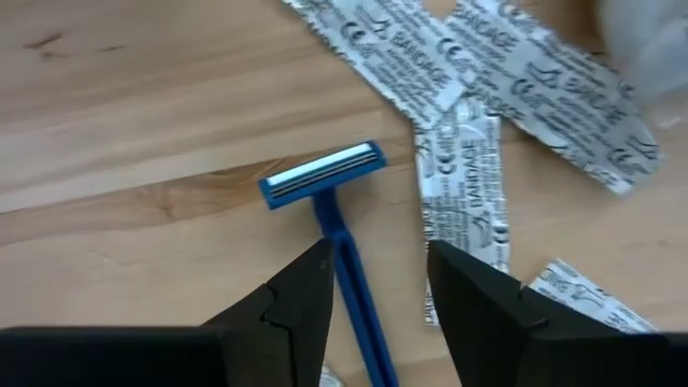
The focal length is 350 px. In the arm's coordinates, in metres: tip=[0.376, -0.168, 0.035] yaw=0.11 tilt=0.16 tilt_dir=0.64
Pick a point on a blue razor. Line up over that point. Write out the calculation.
Blue razor: pixel (334, 216)
Spot straight below the gripper: (366, 234)
Error right in the picture ≈ -0.011 m
Error up in the picture ≈ 0.008 m
Picture right, in the arm's axes = (cos(yaw), sin(yaw)) = (cos(0.11), sin(0.11)) = (0.994, 0.110)
Picture up, in the arm's axes = (-sin(yaw), cos(yaw)) = (-0.110, 0.994)
Move = error right × picture right + error up × picture up = -0.011 × (0.994, 0.110) + 0.008 × (-0.110, 0.994) = (-0.012, 0.007) m
Target = tip + move = (0.376, -0.168) + (-0.012, 0.007) = (0.364, -0.161) m
Length of the move = √((-0.012)² + 0.007²) = 0.014 m
Lined up before moving (within 0.02 m)? 0.014 < 0.02, so yes
